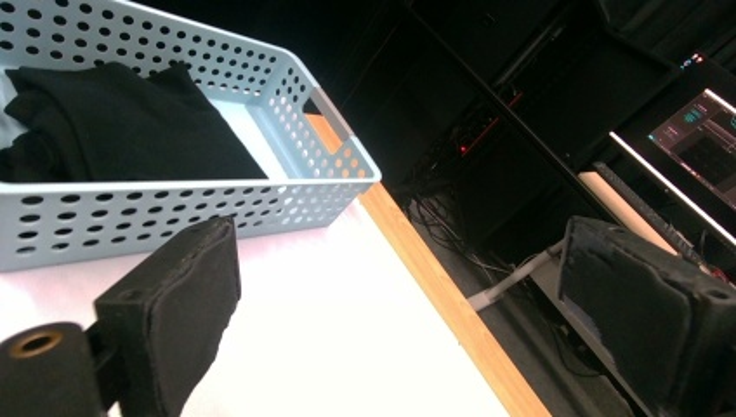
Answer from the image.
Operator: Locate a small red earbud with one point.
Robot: This image doesn't seem to have a small red earbud in it.
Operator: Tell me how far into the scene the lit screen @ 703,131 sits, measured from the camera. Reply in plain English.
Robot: It's roughly 124.7 cm from the lens.
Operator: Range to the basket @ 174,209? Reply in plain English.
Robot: The camera is 24.8 cm from the basket @ 174,209.
